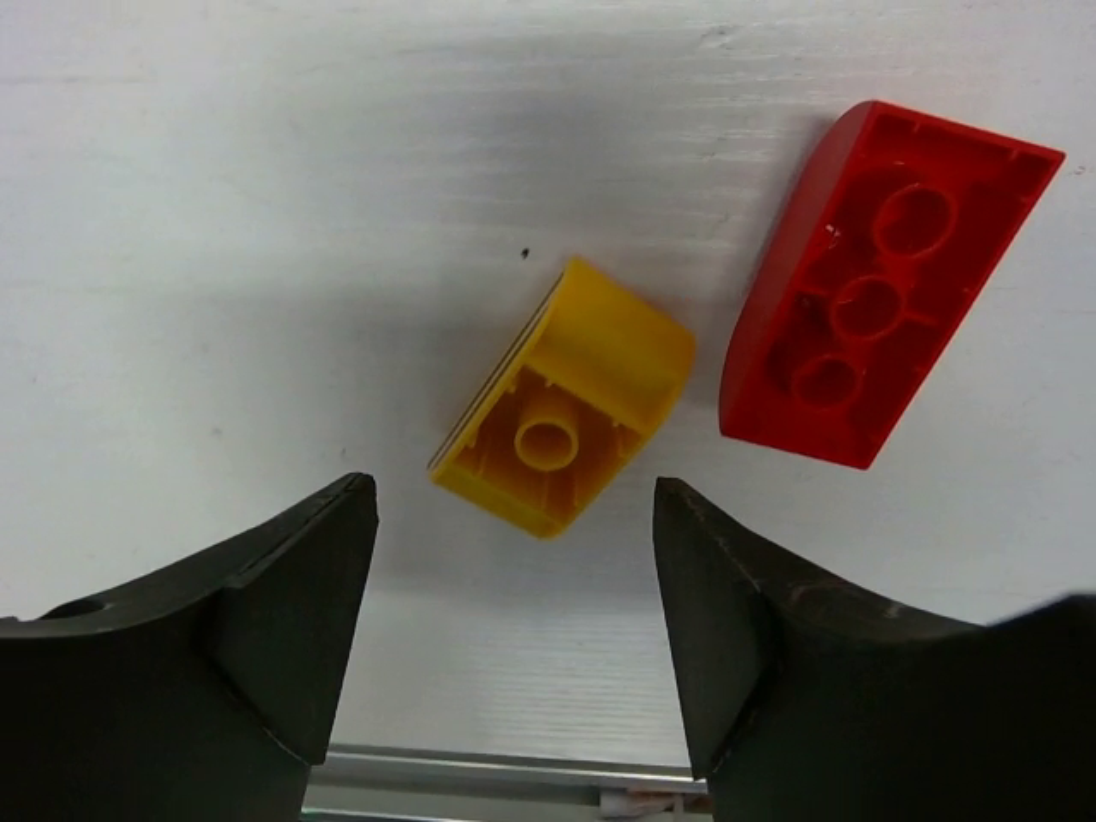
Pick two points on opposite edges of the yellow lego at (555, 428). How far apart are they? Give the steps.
Real size: about 5.7 cm
Endpoints: (497, 514), (643, 301)
Size in pixels = sqrt((643 - 497)^2 + (514 - 301)^2) = 258 px
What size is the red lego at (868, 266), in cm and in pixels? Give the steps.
Real size: about 6.3 cm
Endpoints: (757, 443), (958, 124)
Size in pixels = sqrt((958 - 757)^2 + (443 - 124)^2) = 377 px
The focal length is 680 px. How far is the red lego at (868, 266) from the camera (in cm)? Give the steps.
Distance from the camera = focal length * real size / size in pixels = 680 * 6.3 / 377 = 11.4 cm
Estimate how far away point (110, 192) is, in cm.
14.3
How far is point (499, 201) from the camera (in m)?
0.137
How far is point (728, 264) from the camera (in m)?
0.140
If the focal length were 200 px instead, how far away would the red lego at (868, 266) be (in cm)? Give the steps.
Distance from the camera = focal length * real size / size in pixels = 200 * 6.3 / 377 = 3.3 cm
